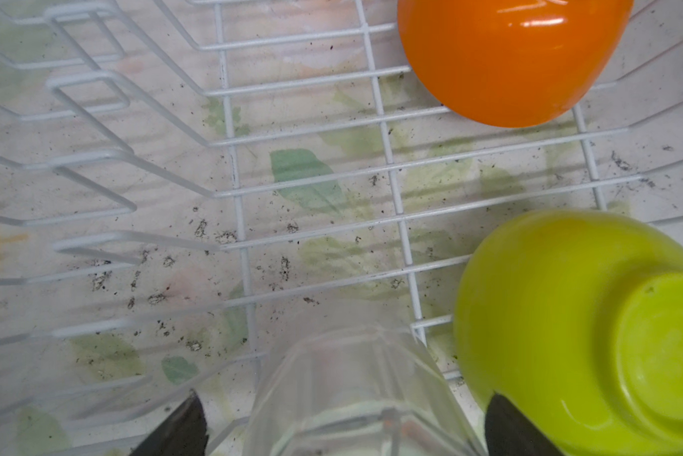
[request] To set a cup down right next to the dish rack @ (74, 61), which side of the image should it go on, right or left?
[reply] Left.
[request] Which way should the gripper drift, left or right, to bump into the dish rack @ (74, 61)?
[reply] Left.
